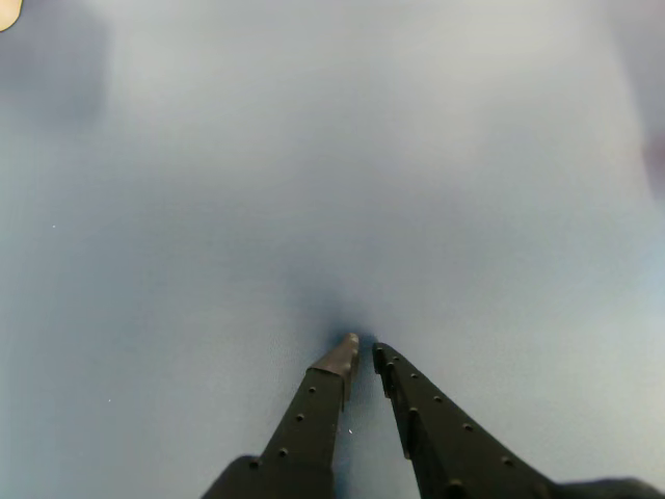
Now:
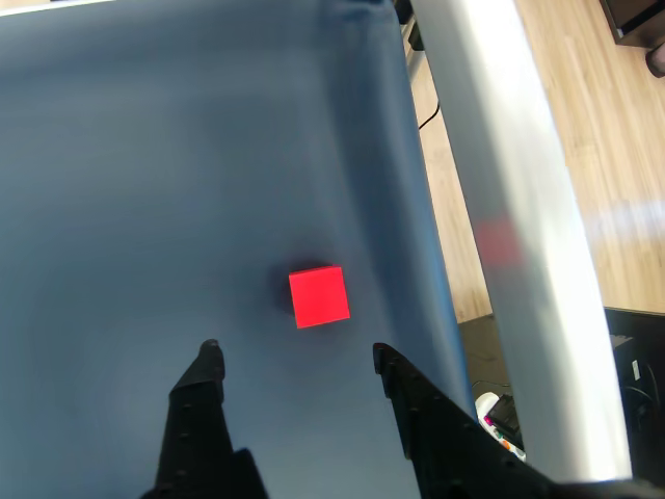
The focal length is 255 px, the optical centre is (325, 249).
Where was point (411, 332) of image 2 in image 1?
out of view
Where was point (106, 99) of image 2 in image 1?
out of view
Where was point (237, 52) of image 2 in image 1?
out of view
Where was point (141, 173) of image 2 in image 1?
out of view
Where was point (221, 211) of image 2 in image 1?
out of view
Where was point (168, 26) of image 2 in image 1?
out of view
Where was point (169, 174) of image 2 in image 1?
out of view
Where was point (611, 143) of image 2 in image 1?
out of view
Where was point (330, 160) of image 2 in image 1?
out of view
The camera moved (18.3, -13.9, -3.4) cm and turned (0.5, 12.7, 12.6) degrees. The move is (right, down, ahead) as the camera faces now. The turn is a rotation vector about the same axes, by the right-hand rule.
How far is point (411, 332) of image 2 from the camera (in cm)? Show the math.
Match in image 1: out of view, so can't triangulate
Depth by eye ≈ 21.4 cm
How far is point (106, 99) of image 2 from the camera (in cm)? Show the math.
Match in image 1: out of view, so can't triangulate
Depth by eye ≈ 16.4 cm
